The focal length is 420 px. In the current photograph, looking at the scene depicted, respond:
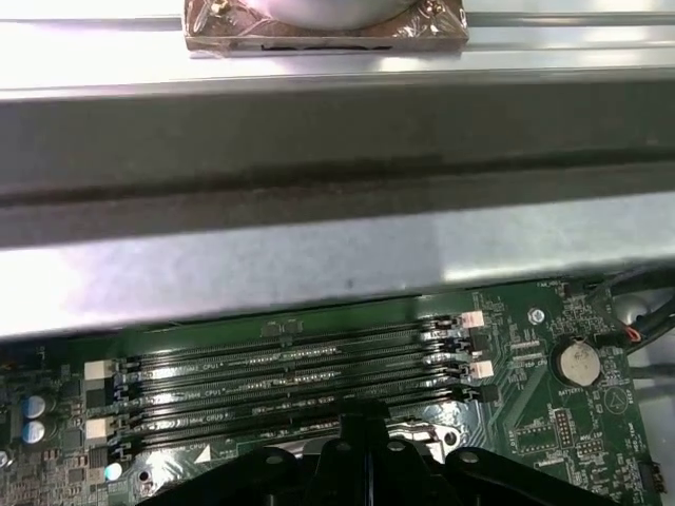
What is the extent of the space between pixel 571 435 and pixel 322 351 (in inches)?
4.83

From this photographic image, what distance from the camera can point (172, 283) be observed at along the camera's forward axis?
180mm

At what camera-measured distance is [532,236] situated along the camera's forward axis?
0.664 feet

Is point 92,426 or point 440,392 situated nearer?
point 92,426

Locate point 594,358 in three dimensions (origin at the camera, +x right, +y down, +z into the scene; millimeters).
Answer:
(121, 47, 193)

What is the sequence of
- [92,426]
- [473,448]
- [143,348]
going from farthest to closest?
1. [143,348]
2. [92,426]
3. [473,448]

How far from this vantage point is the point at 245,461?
0.103 meters

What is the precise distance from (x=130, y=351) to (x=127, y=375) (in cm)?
1.2

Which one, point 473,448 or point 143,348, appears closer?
point 473,448

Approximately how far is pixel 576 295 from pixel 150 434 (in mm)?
203

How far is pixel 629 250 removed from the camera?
0.674ft

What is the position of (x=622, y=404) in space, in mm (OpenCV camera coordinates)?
(137, 70, 198)

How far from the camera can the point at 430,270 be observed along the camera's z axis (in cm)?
19.2

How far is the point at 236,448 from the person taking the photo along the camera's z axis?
0.170 metres

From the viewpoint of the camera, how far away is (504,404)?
19.0 cm

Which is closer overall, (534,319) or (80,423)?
(80,423)

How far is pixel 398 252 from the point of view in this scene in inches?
7.64

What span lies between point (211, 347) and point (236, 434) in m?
0.037

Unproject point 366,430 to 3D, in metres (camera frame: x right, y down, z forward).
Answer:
(0.009, 0.051, 0.123)

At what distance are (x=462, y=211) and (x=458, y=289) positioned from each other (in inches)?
1.54

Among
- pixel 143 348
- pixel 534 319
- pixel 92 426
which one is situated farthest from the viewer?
pixel 534 319

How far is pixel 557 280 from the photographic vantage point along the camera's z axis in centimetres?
20.4

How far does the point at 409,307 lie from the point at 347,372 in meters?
0.040
